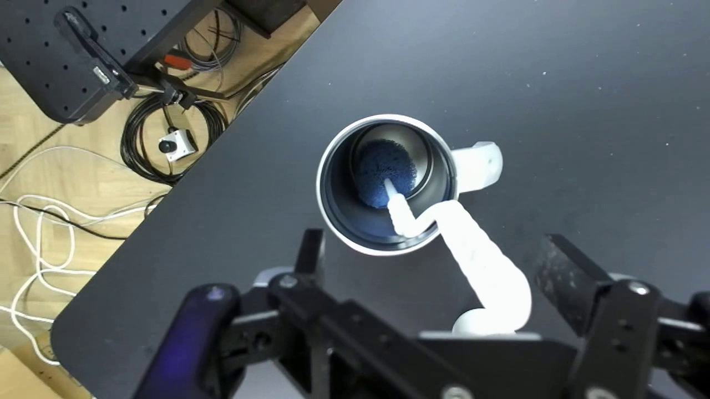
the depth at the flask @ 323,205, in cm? 24.4
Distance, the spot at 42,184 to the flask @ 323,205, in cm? 150.4
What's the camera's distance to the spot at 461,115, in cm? 45.2
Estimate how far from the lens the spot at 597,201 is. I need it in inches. 17.9
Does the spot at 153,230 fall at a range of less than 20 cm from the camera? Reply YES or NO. NO
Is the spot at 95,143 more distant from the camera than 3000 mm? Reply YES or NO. NO
